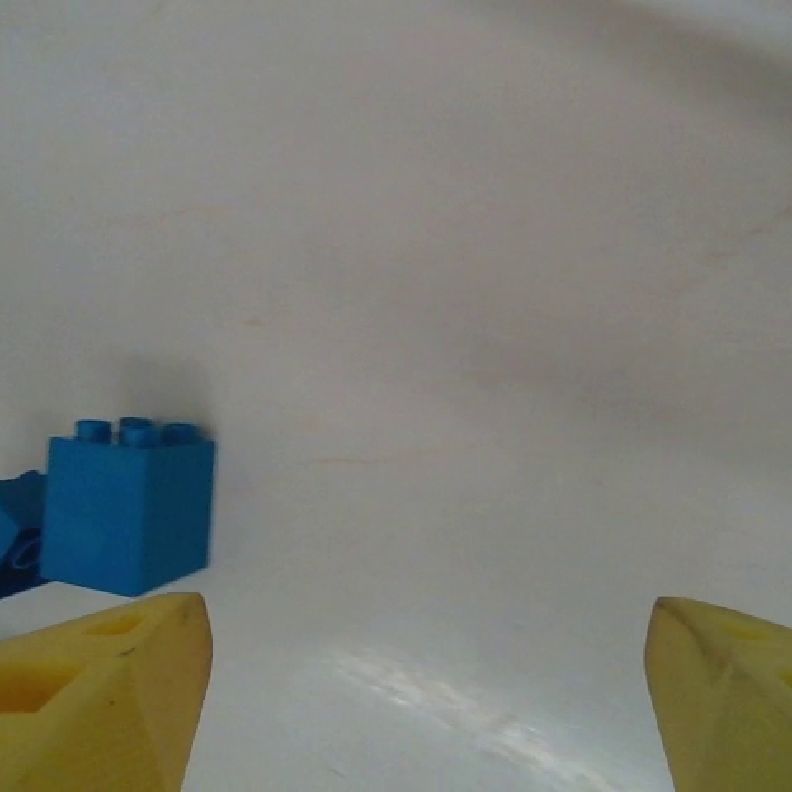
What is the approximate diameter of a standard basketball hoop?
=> A standard basketball hoop is approximately 46 centimetres (18 inches) in diameter.
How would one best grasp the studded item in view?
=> It should be gripped firmly by two opposite flat side faces, with the fingers kept clear of the neighbouring object.
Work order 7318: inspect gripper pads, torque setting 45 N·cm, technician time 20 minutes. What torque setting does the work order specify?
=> 45 N·cm
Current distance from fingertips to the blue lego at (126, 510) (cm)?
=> Straight-line range from the fingertips to the blue lego at (126, 510): 10.5 cm.
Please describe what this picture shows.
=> The picture shows a pale, smooth surface with a blue studded toy brick and part of another blue object at the left, viewed between two yellow gripper fingers.
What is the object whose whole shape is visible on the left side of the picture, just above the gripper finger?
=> It is a blue toy building brick with round studs on top.
